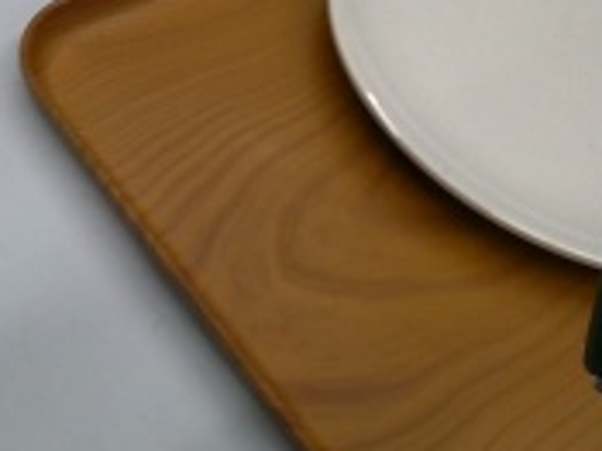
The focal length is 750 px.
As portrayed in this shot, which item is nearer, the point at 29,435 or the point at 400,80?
the point at 29,435

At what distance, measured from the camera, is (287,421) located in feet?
0.661

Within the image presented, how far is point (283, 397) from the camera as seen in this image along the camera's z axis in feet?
0.682

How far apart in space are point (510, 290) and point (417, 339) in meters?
0.040

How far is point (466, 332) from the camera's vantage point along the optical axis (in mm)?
239

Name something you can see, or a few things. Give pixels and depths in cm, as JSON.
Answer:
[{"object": "white plate", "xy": [576, 60], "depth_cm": 32.5}]

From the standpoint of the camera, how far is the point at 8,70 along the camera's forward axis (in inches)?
9.78

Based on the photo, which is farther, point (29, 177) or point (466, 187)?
point (466, 187)

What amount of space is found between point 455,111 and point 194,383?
5.66 inches

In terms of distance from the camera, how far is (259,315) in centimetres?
22.2

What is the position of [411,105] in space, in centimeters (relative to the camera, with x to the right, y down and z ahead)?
(3.8, -4.3, 27.6)

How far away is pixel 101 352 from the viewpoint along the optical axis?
0.203 meters

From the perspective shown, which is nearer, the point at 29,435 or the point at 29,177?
the point at 29,435

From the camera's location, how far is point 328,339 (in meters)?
0.224

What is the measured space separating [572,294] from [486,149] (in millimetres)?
57

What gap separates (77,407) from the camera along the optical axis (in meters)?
0.192

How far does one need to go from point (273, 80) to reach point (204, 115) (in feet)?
0.108

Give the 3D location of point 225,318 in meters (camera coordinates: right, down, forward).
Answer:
(-0.023, 0.027, 0.217)
